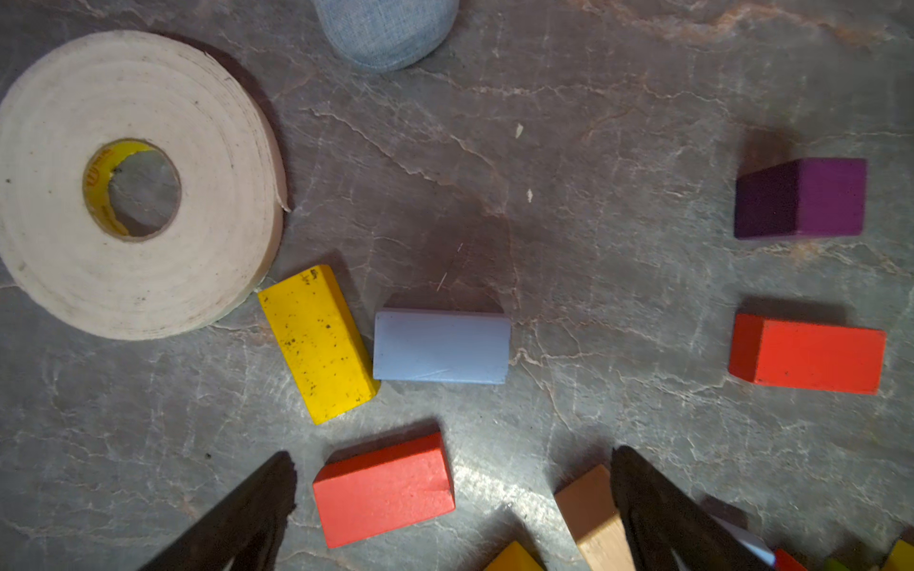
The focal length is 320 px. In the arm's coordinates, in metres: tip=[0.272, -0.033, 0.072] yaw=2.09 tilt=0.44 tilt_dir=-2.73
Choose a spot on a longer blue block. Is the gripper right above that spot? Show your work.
Longer blue block: pixel (430, 346)
Going straight down, the gripper lands at: (447, 388)
Offset right in the picture ≈ -0.008 m
Offset up in the picture ≈ 0.023 m
Picture right, in the arm's axes = (cos(yaw), sin(yaw)) = (cos(2.09), sin(2.09)) = (-0.496, 0.868)
Picture up, in the arm's axes = (-sin(yaw), cos(yaw)) = (-0.868, -0.496)
Move = offset right × picture right + offset up × picture up = -0.008 × (-0.496, 0.868) + 0.023 × (-0.868, -0.496) = (-0.016, -0.018) m
Goal = tip + move = (0.272, -0.033) + (-0.016, -0.018) = (0.256, -0.051) m
Distance to move = √((-0.016)² + (-0.018)²) = 0.024 m
Lined up (within 0.02 m)? 0.024 ≥ 0.02, so no
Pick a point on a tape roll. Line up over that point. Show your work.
Tape roll: pixel (122, 93)
Going straight down, the gripper lands at: (447, 388)
Offset right in the picture ≈ -0.140 m
Offset up in the picture ≈ 0.125 m
Picture right, in the arm's axes = (cos(yaw), sin(yaw)) = (cos(2.09), sin(2.09)) = (-0.496, 0.868)
Picture up, in the arm's axes = (-sin(yaw), cos(yaw)) = (-0.868, -0.496)
Move = offset right × picture right + offset up × picture up = -0.140 × (-0.496, 0.868) + 0.125 × (-0.868, -0.496) = (-0.039, -0.184) m
Goal = tip + move = (0.272, -0.033) + (-0.039, -0.184) = (0.233, -0.217) m
Distance to move = √((-0.039)² + (-0.184)²) = 0.188 m
Lined up to begin with (within 0.02 m)? 0.188 ≥ 0.02, so no
